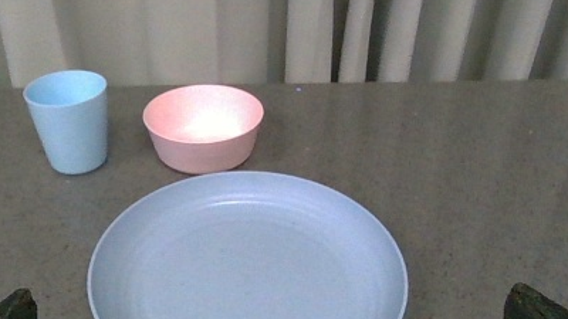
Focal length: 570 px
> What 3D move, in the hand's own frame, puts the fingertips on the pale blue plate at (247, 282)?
1.0 centimeters right, then 20.9 centimeters down, then 24.7 centimeters forward
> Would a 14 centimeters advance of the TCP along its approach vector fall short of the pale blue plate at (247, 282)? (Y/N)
Y
